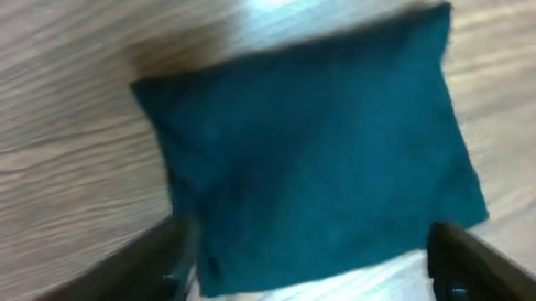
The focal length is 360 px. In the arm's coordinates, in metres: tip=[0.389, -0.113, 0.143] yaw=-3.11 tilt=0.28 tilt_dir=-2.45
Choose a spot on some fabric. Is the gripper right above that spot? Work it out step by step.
Fabric: pixel (317, 159)
Spot straight below the gripper: (264, 95)
Error right in the picture ≈ 0.034 m
Error up in the picture ≈ -0.045 m
Picture right, in the arm's axes = (cos(yaw), sin(yaw)) = (cos(-3.11), sin(-3.11)) = (-1.000, -0.032)
Picture up, in the arm's axes = (-sin(yaw), cos(yaw)) = (0.032, -1.000)
Move = error right · picture right + error up · picture up = 0.034 · (-1.000, -0.032) + (-0.045) · (0.032, -1.000) = (-0.035, 0.044) m
Goal = tip + move = (0.389, -0.113) + (-0.035, 0.044) = (0.354, -0.069) m
Length of the move = √((-0.035)² + 0.044²) = 0.056 m
Lined up (within 0.02 m)? 0.056 ≥ 0.02, so no
